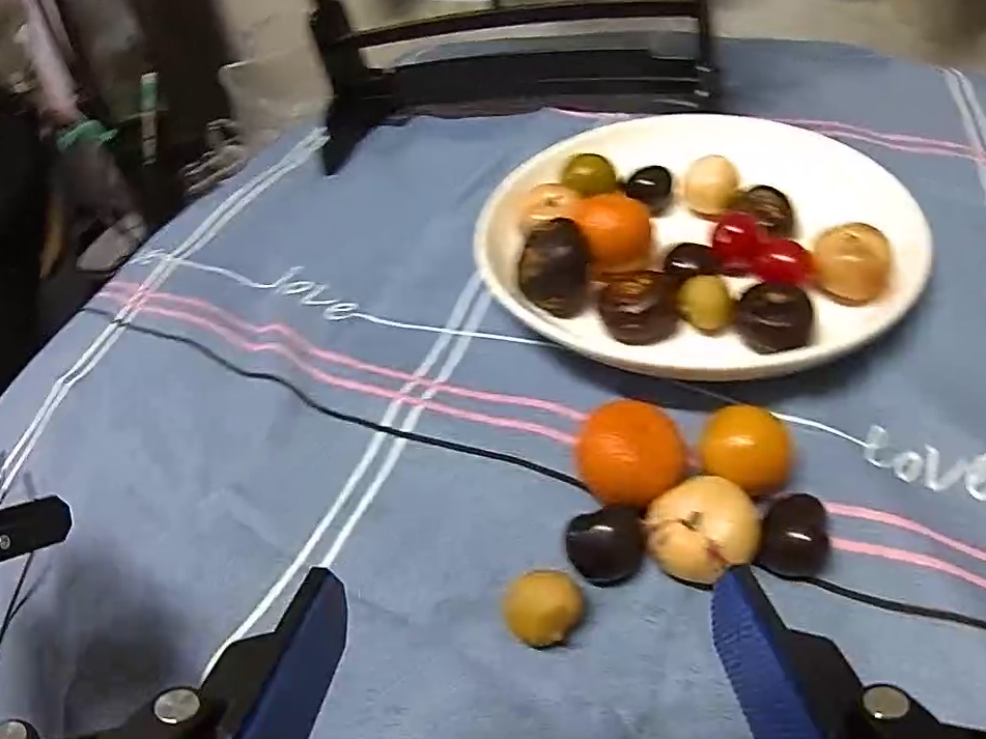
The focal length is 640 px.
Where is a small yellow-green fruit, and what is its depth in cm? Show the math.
Pixel: (542, 607)
Opposite edges: (503, 618), (585, 598)
Apparent size = √((585 - 503)² + (618 - 598)²) = 84 px
Real size ≈ 3.0 cm
Depth = focal length · real size / apparent size = 640 · 3.0 / 84 = 22.9 cm
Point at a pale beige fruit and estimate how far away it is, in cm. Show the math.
Pixel: (703, 527)
Opposite edges: (653, 557), (751, 501)
Apparent size = √((751 - 653)² + (557 - 501)²) = 113 px
Real size ≈ 4.1 cm
Depth = focal length · real size / apparent size = 640 · 4.1 / 113 = 23.2 cm
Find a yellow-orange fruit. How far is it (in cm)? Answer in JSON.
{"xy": [744, 447], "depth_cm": 23.5}
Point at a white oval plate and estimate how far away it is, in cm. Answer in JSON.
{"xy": [905, 224], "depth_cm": 30.1}
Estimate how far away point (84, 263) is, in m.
1.98
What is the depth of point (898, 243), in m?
0.30
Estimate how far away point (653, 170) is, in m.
0.37
